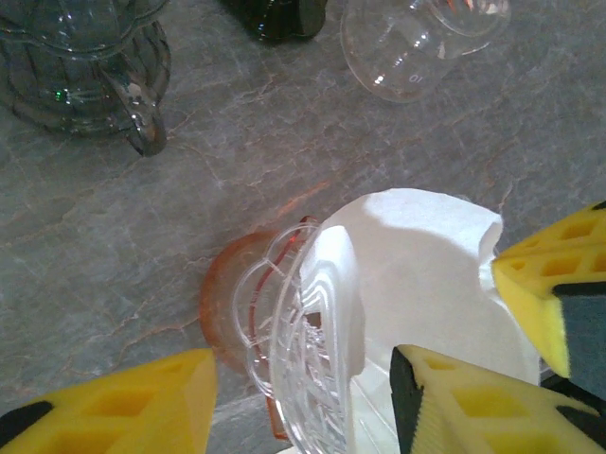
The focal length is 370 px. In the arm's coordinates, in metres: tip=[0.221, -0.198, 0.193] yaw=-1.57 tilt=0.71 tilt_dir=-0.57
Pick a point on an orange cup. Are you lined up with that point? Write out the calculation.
Orange cup: pixel (223, 305)
Going straight down, the gripper lands at: (196, 309)
Offset right in the picture ~ 0.019 m
Offset up in the picture ~ 0.002 m
Picture right, in the arm's axes = (cos(yaw), sin(yaw)) = (cos(-1.57), sin(-1.57)) = (0.001, -1.000)
Picture up, in the arm's axes = (-sin(yaw), cos(yaw)) = (1.000, 0.001)
Move = offset right * picture right + offset up * picture up = 0.019 * (0.001, -1.000) + 0.002 * (1.000, 0.001) = (0.002, -0.019) m
New position = tip + move = (0.221, -0.198) + (0.002, -0.019) = (0.223, -0.217) m
Distance to move = sqrt(0.002**2 + (-0.019)**2) = 0.019 m
Lined up (within 0.02 m)? 0.019 < 0.02, so yes
